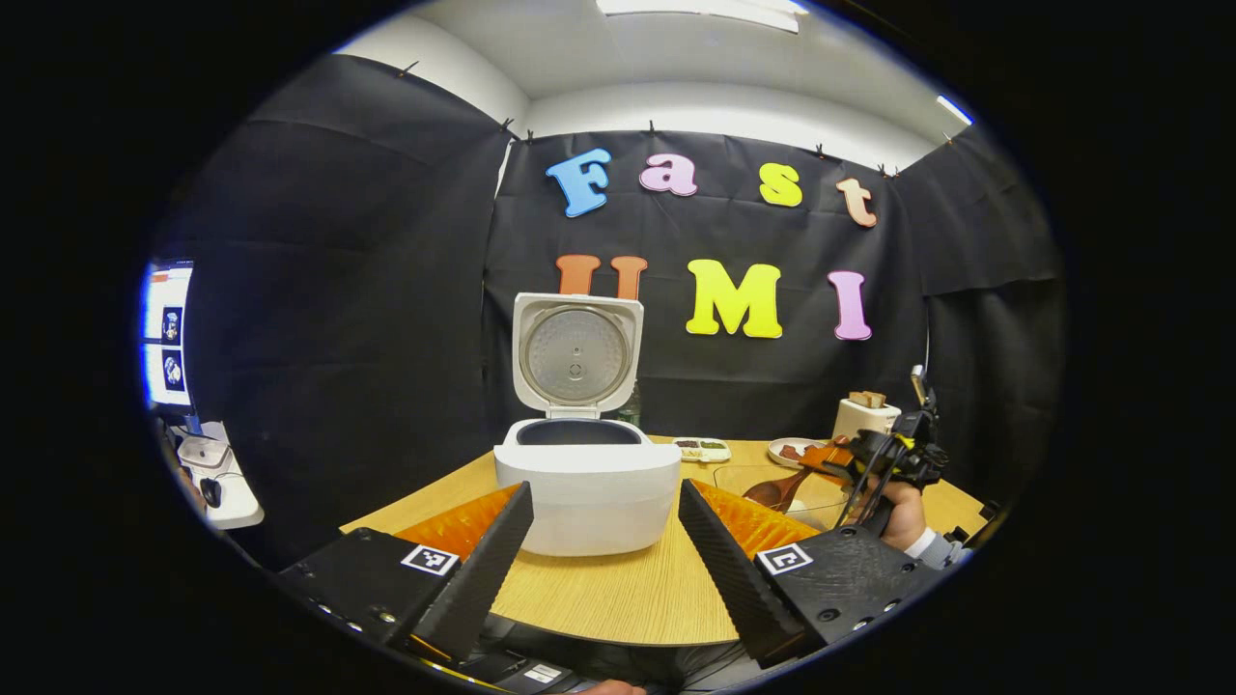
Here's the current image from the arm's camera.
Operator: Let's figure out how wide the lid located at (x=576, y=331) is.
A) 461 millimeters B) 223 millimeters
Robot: B) 223 millimeters
